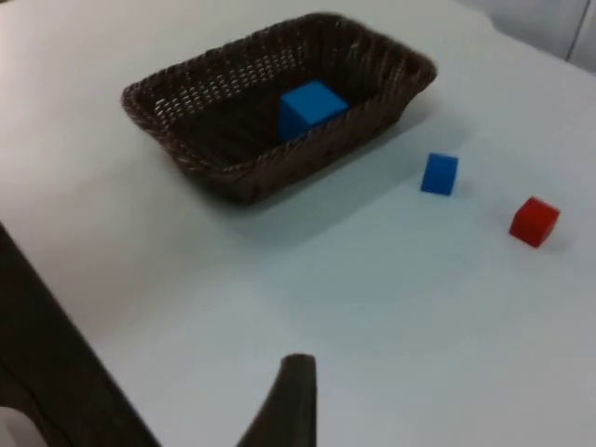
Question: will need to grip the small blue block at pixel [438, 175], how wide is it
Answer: 0.030 metres

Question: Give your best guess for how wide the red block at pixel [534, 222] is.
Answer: 0.036 metres

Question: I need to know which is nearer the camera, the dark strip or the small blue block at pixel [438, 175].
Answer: the small blue block

